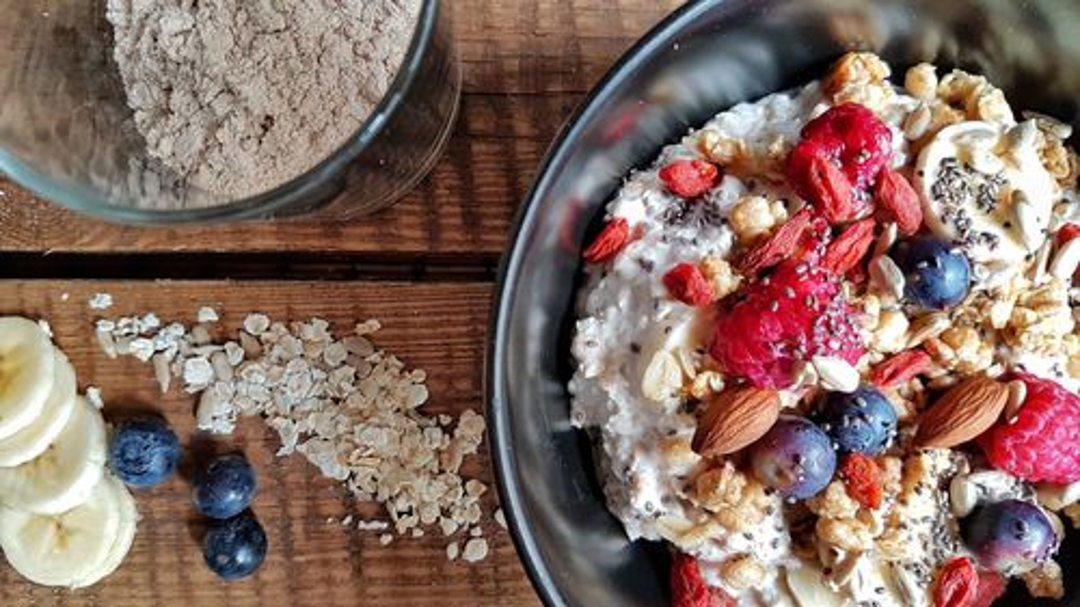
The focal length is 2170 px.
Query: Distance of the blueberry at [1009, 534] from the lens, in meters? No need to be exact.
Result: approx. 0.37 m
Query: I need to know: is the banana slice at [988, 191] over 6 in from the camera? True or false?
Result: true
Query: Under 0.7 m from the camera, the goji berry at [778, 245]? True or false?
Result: true
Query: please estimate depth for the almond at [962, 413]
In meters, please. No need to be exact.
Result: approx. 0.37 m
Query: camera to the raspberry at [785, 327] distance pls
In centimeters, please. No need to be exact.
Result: approx. 36 cm
